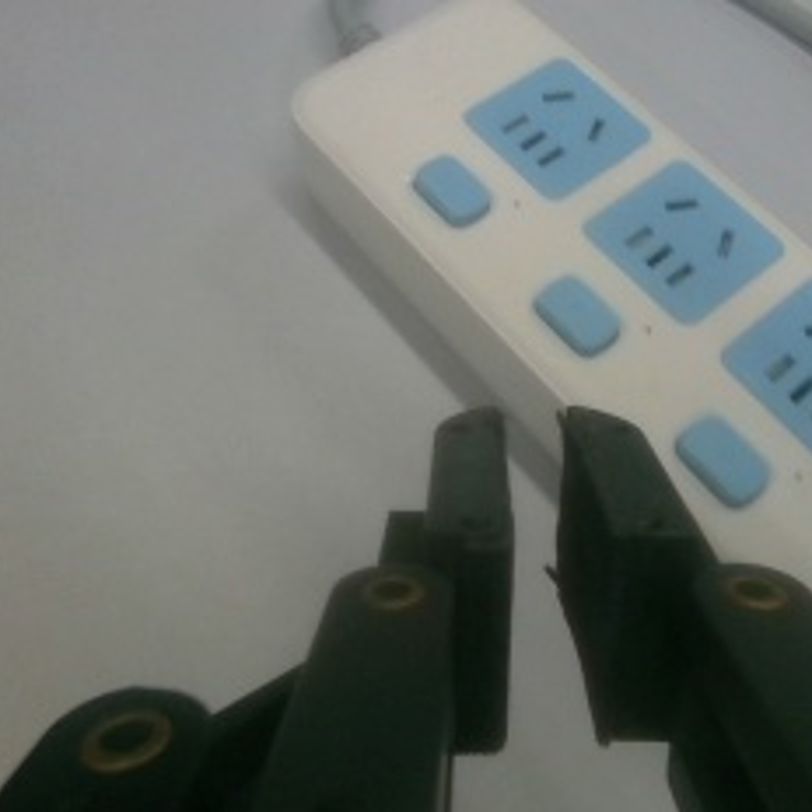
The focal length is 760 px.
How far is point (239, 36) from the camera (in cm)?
23.2
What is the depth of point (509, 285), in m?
0.166
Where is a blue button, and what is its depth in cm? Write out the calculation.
Position in the image: (719, 467)
Edges: (689, 427), (758, 496)
Size in the image = √((758 − 689)² + (496 − 427)²) = 98 px
True size ≈ 1.9 cm
Depth = focal length × true size / size in the image = 760 × 1.9 / 98 = 14.7 cm
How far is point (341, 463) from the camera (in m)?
0.179
